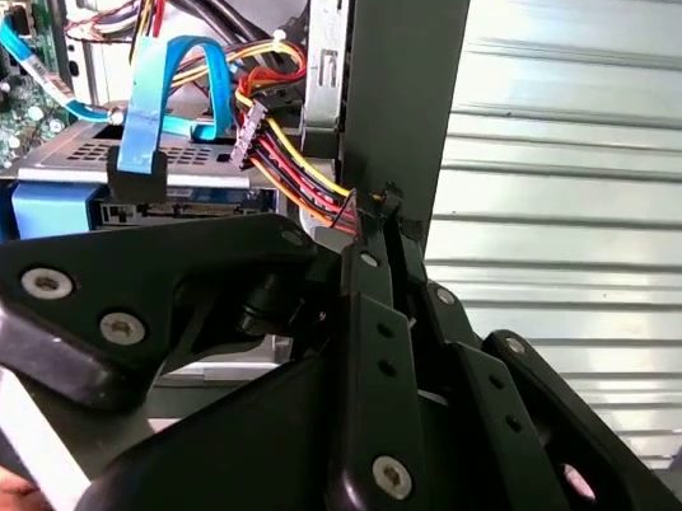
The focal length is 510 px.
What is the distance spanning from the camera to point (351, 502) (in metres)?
0.059

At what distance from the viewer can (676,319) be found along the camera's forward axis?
0.449 m

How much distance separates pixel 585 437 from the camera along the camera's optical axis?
0.098m

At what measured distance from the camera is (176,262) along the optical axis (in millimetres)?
87

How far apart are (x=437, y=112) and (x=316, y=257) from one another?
0.261ft

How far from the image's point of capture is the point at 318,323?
113mm

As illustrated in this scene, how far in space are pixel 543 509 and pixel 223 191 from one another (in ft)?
0.543

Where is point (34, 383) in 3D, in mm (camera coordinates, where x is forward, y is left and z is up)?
(66, 41, -17)

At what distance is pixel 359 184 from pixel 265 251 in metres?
0.083

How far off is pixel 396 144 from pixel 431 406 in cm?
10.5

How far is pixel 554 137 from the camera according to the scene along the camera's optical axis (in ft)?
1.177

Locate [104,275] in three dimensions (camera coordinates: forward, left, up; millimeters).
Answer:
(77, 36, -3)

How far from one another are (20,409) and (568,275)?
42.0 cm

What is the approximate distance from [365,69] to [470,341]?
0.094 meters

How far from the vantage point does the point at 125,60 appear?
301 mm

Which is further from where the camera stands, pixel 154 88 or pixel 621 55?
pixel 621 55

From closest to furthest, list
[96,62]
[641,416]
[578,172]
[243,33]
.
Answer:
[243,33], [96,62], [578,172], [641,416]

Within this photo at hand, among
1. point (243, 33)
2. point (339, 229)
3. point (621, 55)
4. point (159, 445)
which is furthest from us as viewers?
point (621, 55)

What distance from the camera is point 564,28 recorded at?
1.062ft

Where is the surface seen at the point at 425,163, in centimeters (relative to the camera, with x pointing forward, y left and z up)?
(17.8, -3.0, 3.2)

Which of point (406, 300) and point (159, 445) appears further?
point (406, 300)

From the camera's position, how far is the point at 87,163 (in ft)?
0.670

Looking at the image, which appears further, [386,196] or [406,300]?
[386,196]
